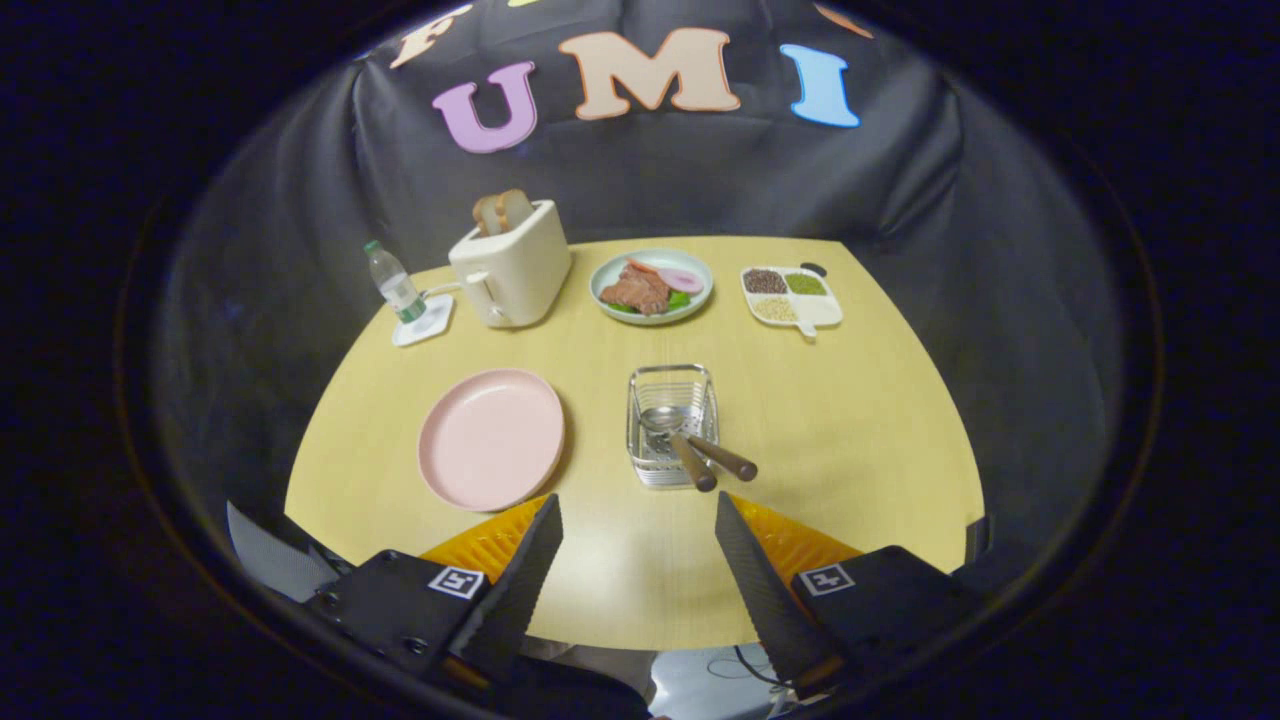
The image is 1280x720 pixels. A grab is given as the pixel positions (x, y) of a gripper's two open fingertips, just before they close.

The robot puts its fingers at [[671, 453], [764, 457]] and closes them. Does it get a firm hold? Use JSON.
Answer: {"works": false, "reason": "slips"}

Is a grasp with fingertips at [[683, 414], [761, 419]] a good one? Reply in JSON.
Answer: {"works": false, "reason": "misses"}

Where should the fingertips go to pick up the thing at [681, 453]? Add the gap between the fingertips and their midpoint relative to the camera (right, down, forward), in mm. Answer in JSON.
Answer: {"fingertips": [[675, 489], [742, 451]], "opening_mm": 55, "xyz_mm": [42, 75, 210]}

